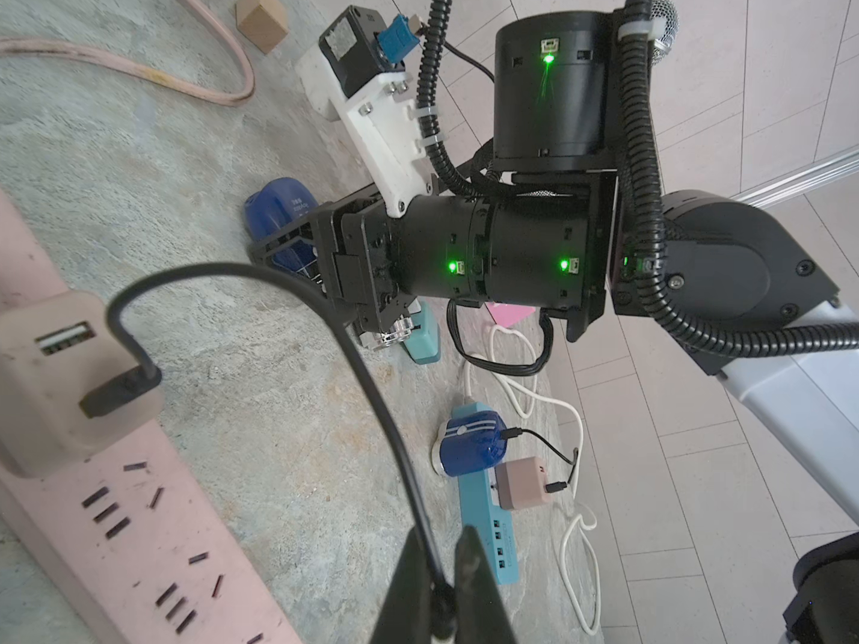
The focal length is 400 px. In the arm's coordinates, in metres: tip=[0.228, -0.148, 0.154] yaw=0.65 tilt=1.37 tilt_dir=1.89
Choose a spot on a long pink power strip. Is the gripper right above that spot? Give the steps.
Long pink power strip: at (121, 528)
Going straight down, the gripper lands at: (136, 596)
Offset right in the picture: about -0.015 m
Offset up in the picture: about 0.019 m
Picture right, in the arm's axes = (cos(yaw), sin(yaw)) = (cos(0.65), sin(0.65)) = (0.796, 0.605)
Picture up, in the arm's axes = (-sin(yaw), cos(yaw)) = (-0.605, 0.796)
Move = offset right * picture right + offset up * picture up = -0.015 * (0.796, 0.605) + 0.019 * (-0.605, 0.796) = (-0.023, 0.006) m
Target = tip + move = (0.228, -0.148) + (-0.023, 0.006) = (0.205, -0.142) m
Length of the move = sqrt((-0.023)^2 + 0.006^2) = 0.024 m
Lined up (within 0.02 m)? 0.024 >= 0.02, so no
